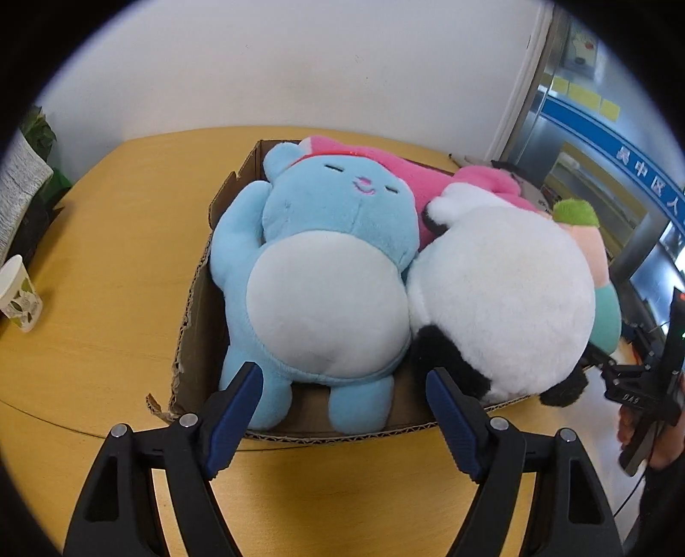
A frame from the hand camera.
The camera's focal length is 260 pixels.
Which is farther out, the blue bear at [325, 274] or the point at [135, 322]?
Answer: Probably the point at [135, 322].
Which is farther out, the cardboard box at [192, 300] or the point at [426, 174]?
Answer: Probably the point at [426, 174].
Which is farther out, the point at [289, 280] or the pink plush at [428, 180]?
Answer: Probably the pink plush at [428, 180].
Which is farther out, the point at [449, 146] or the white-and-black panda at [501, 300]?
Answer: Probably the point at [449, 146].
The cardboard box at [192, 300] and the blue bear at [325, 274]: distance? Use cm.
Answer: approx 7.7 cm
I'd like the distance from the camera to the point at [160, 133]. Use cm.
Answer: About 51.9 cm.
